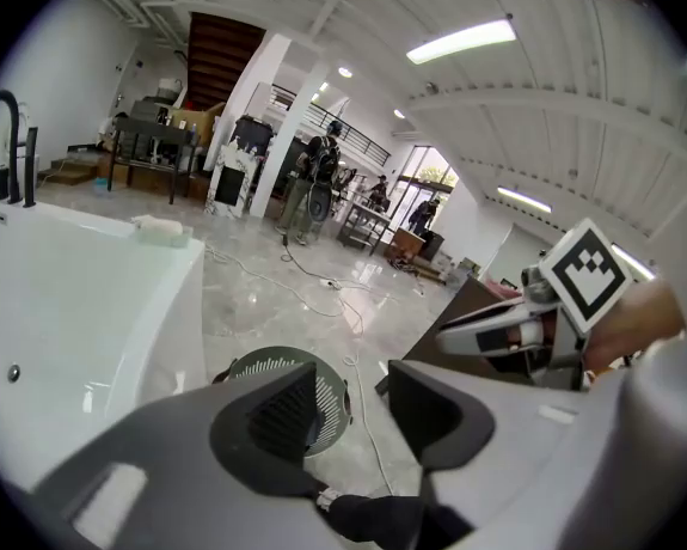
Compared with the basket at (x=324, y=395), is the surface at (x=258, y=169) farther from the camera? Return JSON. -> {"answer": true}
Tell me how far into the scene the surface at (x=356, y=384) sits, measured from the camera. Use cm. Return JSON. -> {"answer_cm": 85.1}
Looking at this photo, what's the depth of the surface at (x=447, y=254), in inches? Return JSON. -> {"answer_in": 198.3}
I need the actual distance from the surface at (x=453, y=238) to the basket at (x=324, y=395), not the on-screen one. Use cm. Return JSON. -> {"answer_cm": 577.8}
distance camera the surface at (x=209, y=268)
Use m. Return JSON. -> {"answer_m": 1.071}
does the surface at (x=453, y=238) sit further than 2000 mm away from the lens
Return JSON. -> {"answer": true}
